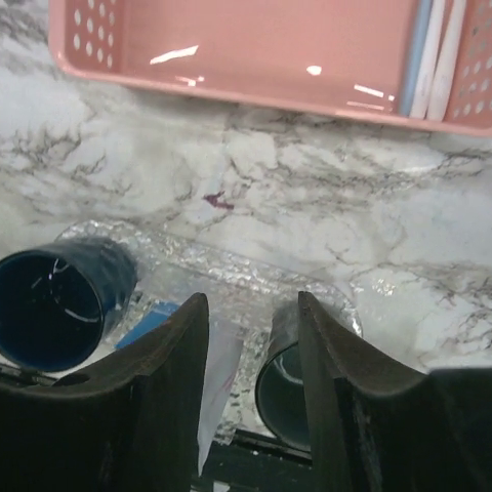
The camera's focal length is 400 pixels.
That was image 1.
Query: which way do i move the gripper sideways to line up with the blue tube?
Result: right
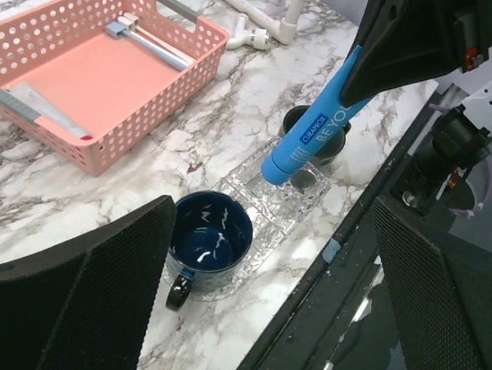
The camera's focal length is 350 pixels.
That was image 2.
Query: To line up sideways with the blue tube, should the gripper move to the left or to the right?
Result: right
